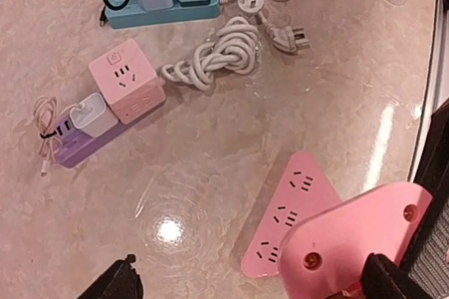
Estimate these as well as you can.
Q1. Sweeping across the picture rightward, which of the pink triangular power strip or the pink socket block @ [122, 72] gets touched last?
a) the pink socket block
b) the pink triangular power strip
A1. b

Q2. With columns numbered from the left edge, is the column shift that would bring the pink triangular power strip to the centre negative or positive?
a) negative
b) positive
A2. a

